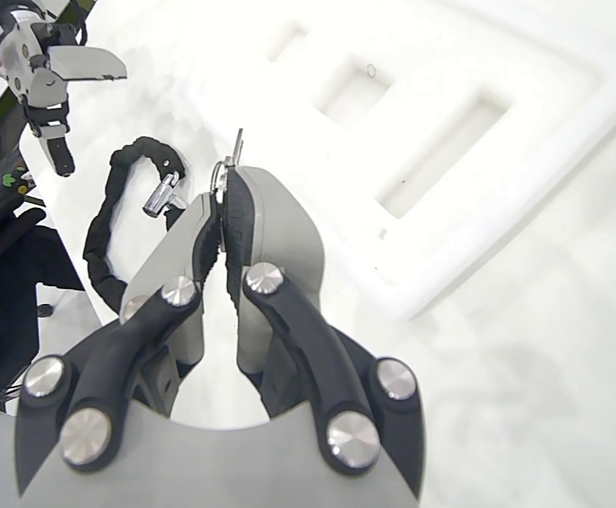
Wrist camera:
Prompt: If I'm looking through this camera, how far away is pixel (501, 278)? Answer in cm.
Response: The depth is 25.7 cm.

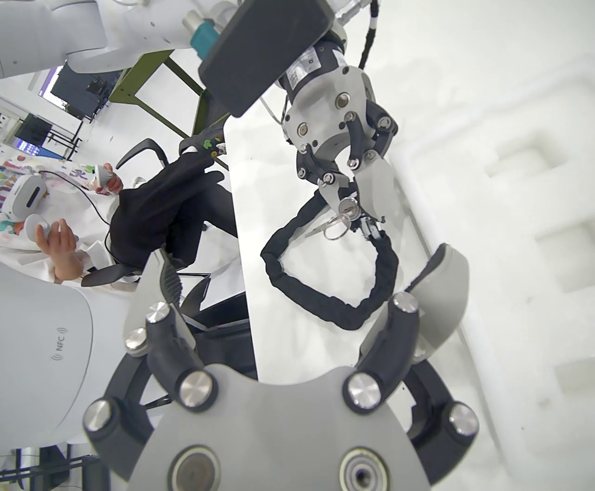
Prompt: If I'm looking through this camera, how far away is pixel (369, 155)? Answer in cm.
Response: The depth is 16.3 cm.

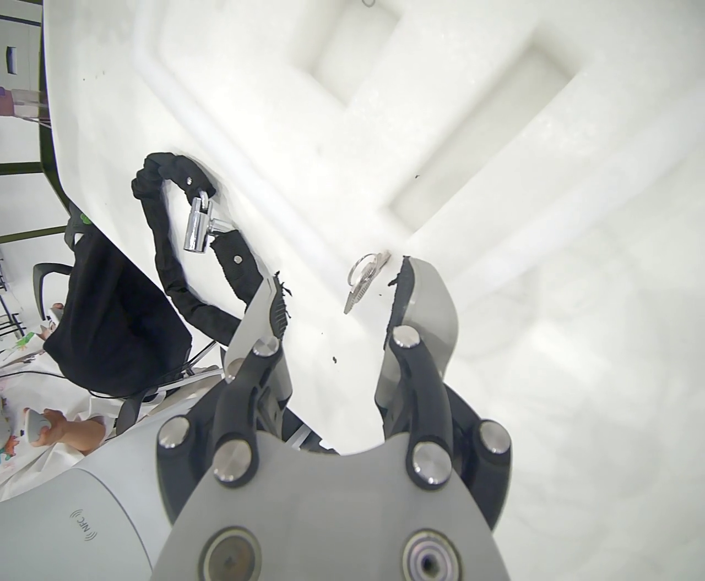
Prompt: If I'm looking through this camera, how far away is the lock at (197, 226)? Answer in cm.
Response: The depth is 24.0 cm.

